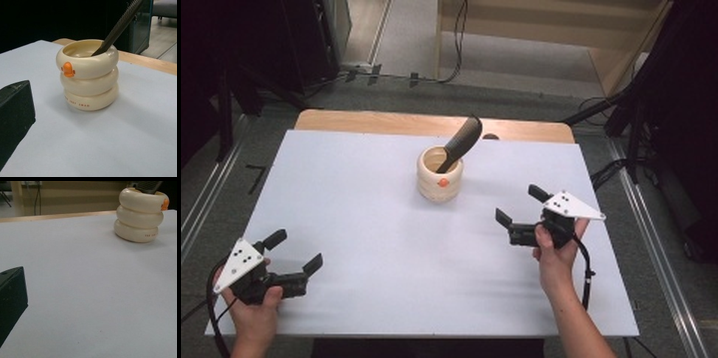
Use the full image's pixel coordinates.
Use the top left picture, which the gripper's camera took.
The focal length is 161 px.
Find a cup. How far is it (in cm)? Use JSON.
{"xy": [88, 74], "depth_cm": 23.3}
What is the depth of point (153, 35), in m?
2.783
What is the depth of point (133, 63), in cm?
46.4
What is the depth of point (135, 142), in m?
0.225
